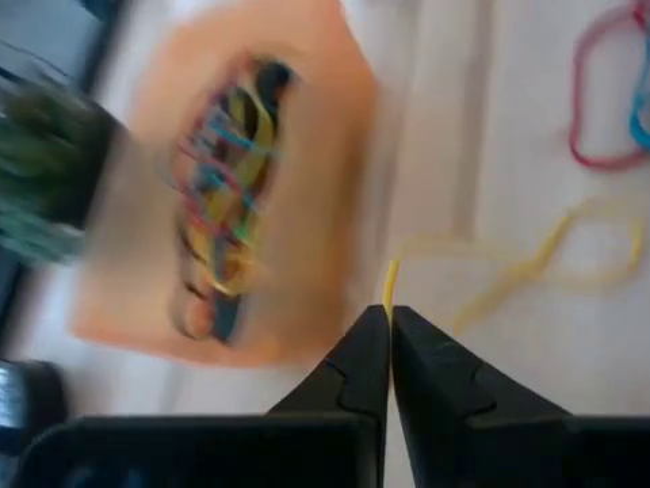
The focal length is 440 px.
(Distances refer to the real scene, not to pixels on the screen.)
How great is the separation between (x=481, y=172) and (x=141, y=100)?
0.649 feet

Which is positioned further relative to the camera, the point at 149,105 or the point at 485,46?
the point at 149,105

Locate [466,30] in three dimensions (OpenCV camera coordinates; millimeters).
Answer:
(73, -110, 223)

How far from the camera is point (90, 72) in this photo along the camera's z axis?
0.47m

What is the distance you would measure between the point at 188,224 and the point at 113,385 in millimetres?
141

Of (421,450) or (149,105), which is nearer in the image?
(421,450)

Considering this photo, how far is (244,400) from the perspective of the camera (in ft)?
0.76

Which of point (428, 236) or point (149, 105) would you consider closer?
point (428, 236)

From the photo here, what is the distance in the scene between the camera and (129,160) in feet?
0.84

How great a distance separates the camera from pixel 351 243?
0.22 meters

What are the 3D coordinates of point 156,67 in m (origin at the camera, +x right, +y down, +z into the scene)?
(-0.101, -0.106, 0.270)

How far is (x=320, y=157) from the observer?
19.8 centimetres

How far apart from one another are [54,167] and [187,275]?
11.6cm

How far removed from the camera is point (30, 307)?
0.40 m

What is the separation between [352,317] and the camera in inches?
8.22

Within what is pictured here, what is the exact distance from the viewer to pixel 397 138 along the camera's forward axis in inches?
8.92

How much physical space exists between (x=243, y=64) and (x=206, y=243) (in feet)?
0.39

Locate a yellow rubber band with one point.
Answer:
(549, 258)
